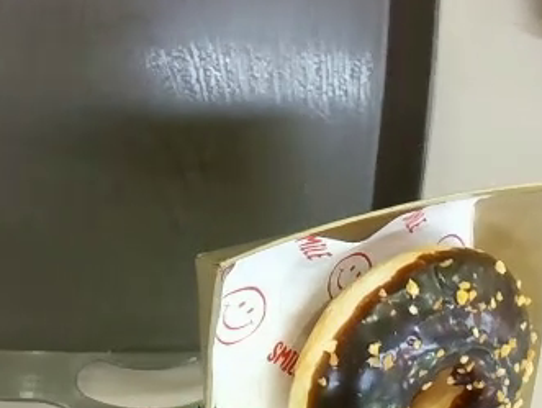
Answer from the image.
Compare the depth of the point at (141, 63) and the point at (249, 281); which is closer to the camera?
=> The point at (249, 281).
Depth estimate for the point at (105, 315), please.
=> Roughly 0.321 m.
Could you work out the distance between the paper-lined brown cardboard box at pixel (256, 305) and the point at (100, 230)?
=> Roughly 0.188 m.
